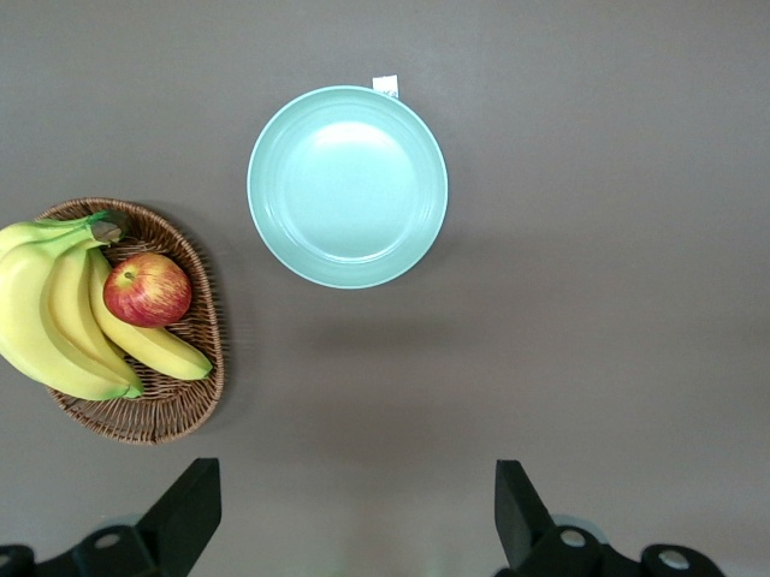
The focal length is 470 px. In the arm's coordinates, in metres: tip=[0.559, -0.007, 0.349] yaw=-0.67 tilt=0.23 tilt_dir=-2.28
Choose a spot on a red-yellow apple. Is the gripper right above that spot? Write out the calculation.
Red-yellow apple: at (146, 290)
Spot straight below the gripper: (381, 249)
Gap right in the image: about -0.225 m
Gap up in the image: about -0.022 m
Image right, in the arm's axes = (cos(yaw), sin(yaw)) = (cos(-0.67), sin(-0.67)) = (0.784, -0.621)
Image up, in the arm's axes = (-sin(yaw), cos(yaw)) = (0.621, 0.784)
Move = gap right * image right + gap up * image up = -0.225 * (0.784, -0.621) + (-0.022) * (0.621, 0.784) = (-0.190, 0.122) m
New position = tip + move = (0.559, -0.007) + (-0.190, 0.122) = (0.369, 0.115) m
Distance to move = sqrt((-0.190)^2 + 0.122^2) = 0.226 m
Lined up (within 0.02 m)? 0.226 >= 0.02, so no
